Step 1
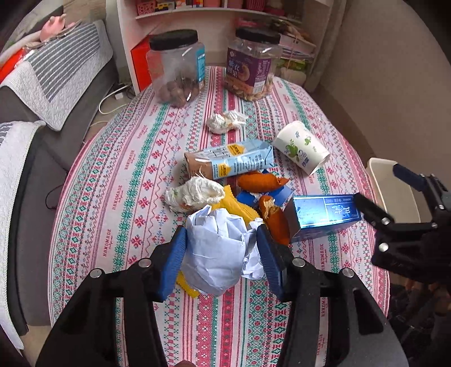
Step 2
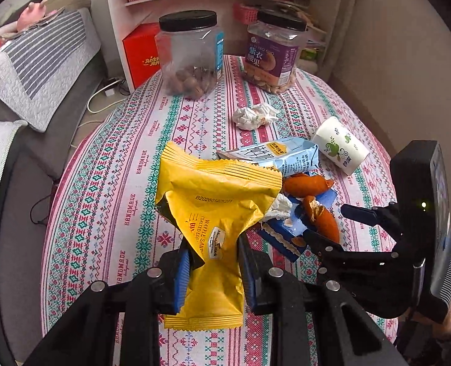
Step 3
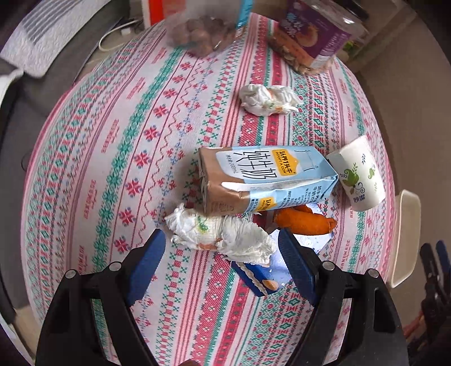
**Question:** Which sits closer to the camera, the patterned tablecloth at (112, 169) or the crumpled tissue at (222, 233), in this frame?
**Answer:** the crumpled tissue

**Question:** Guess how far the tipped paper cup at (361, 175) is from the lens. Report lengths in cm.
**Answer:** 15 centimeters

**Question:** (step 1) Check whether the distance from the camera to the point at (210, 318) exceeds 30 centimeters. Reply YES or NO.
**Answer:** NO

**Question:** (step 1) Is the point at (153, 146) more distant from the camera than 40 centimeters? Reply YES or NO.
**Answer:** NO

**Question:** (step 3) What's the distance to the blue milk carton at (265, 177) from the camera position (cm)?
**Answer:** 13 centimeters

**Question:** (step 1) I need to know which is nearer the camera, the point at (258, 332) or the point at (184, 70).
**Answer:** the point at (258, 332)

